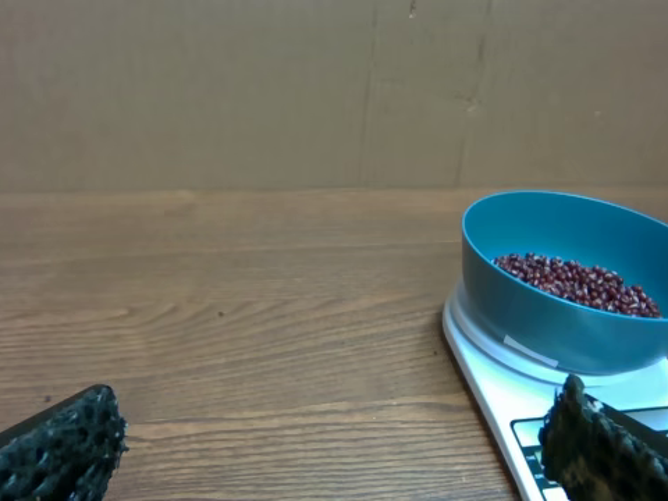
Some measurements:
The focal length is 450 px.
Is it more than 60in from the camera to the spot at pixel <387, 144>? no
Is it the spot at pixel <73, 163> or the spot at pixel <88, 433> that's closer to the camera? The spot at pixel <88, 433>, I think.
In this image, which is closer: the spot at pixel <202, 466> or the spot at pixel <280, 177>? The spot at pixel <202, 466> sits closer.
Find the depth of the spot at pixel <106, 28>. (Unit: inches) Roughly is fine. Close to 20in.
